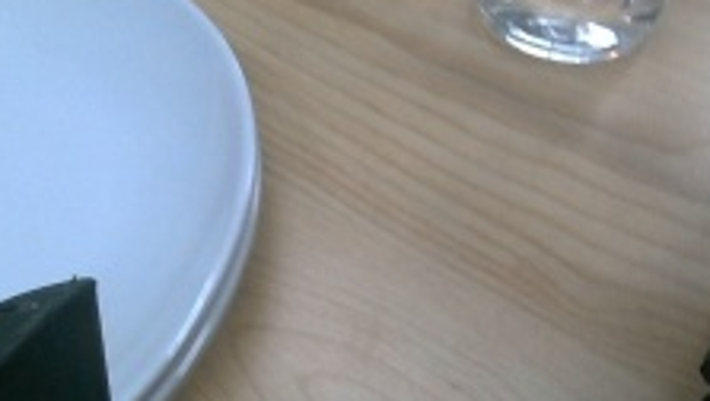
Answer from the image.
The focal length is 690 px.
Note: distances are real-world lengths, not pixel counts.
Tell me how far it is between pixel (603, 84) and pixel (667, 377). Roughly 4.0 in.
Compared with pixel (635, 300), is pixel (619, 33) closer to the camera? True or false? false
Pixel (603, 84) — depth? About 8.7 in.
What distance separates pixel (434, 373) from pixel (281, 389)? Close to 1.4 in.
